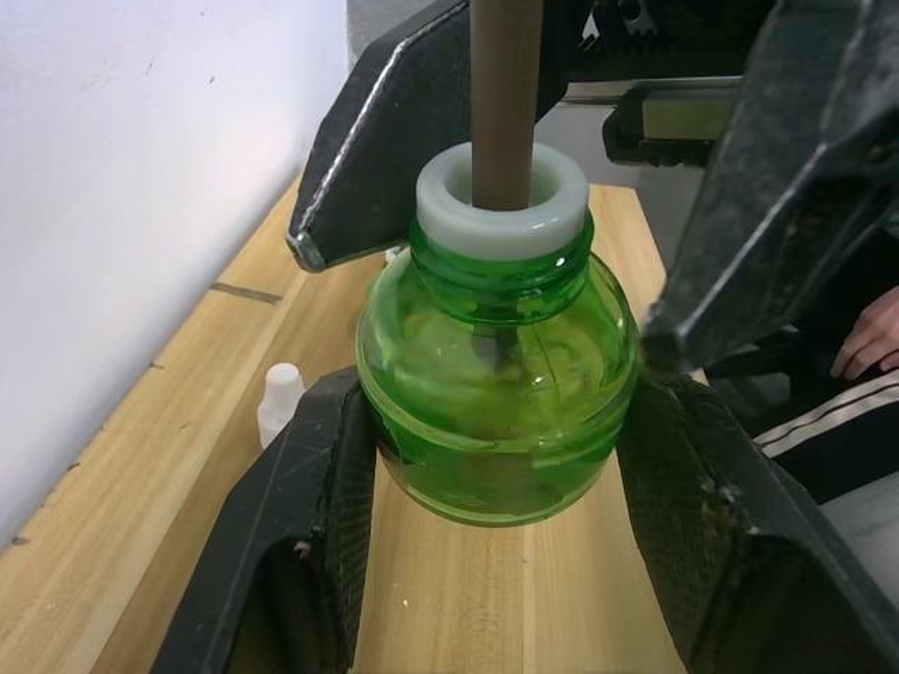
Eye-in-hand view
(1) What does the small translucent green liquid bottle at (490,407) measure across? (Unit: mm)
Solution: 39 mm
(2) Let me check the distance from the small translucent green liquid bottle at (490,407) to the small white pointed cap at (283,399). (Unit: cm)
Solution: 17.4 cm
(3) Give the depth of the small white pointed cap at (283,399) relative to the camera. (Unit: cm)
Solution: 22.7 cm
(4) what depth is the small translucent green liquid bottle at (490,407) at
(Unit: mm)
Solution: 69 mm
